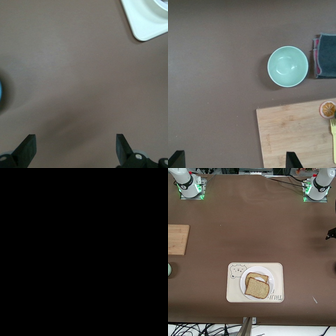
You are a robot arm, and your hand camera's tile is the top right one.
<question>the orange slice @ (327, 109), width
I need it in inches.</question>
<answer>I'd put it at 2.1 in.</answer>
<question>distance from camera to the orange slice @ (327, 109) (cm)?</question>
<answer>Maybe 55.4 cm.</answer>
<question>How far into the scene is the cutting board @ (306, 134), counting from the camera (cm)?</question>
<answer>The cutting board @ (306, 134) sits about 56.7 cm away.</answer>
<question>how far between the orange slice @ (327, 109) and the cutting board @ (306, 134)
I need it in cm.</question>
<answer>I get 10.7 cm.</answer>
